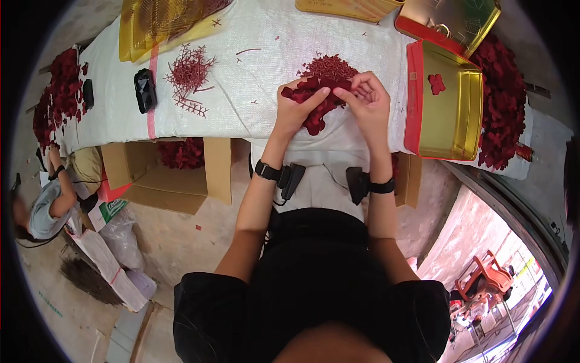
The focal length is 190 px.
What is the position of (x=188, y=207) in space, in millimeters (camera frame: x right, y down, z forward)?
(-400, 88, 615)

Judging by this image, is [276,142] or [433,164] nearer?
[276,142]

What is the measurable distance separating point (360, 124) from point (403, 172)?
2.109ft

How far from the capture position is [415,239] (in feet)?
4.463

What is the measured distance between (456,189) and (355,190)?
1.398 metres

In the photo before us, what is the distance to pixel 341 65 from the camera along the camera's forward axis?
0.961ft

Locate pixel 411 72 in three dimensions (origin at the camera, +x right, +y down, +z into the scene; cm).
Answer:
(24.8, -23.8, 28.7)

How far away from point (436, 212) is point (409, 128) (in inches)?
51.17

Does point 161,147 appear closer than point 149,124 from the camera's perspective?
No

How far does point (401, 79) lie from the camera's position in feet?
0.998

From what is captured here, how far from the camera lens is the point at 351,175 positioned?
34.1 centimetres

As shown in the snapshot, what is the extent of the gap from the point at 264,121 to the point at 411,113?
31.7 cm

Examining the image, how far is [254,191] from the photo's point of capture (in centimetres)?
34.4

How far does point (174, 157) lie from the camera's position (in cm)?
83.9

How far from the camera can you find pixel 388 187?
0.311 meters

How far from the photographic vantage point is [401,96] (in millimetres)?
323

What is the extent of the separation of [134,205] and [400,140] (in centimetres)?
199.0

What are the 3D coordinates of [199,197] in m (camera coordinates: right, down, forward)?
(-0.384, 0.054, 0.675)

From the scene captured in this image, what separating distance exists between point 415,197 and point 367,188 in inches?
22.89

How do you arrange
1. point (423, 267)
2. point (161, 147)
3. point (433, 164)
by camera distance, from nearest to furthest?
point (161, 147)
point (433, 164)
point (423, 267)

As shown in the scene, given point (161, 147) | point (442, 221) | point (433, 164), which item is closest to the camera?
point (161, 147)

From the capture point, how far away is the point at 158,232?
48.82 inches

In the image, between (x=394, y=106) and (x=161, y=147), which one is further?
(x=161, y=147)
